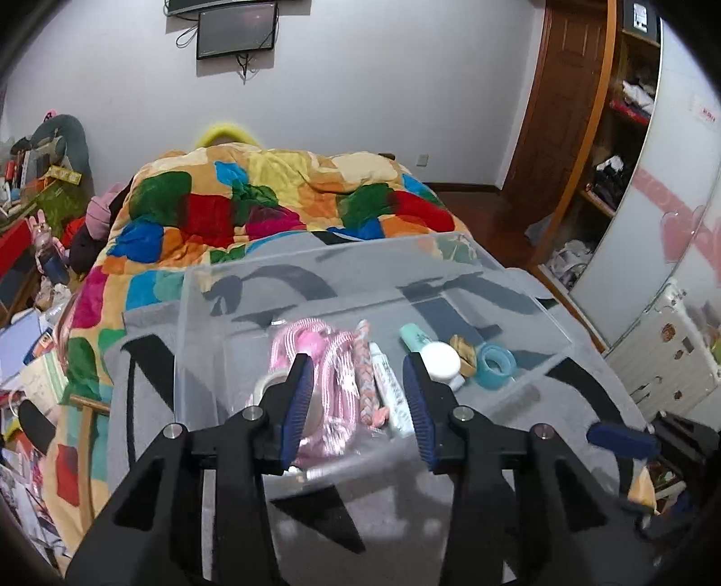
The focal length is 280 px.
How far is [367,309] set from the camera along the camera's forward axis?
10.65 inches

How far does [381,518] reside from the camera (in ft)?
0.429

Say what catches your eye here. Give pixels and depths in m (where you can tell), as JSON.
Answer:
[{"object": "wall-mounted screen", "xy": [237, 29]}, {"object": "multicoloured patchwork quilt", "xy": [270, 203], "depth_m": 0.649}, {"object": "open wardrobe", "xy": [621, 135]}]

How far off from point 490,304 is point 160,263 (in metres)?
0.553

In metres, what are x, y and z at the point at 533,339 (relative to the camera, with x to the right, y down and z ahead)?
(0.146, 0.040, 0.198)

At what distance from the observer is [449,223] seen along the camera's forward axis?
0.633 m

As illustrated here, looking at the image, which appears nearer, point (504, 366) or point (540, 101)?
point (504, 366)

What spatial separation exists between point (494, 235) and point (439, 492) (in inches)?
71.00

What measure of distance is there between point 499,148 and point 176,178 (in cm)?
239.8

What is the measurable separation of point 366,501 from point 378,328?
0.499 feet

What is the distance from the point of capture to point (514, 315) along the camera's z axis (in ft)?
0.706

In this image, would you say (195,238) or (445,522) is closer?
(445,522)

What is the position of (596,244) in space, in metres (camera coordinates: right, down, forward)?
(1.412, -0.282, 1.190)

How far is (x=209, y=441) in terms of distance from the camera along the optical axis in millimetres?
66

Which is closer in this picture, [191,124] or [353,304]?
[353,304]

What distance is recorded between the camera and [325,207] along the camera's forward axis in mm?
701

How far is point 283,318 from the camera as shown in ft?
0.804

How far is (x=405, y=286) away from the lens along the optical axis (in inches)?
11.15
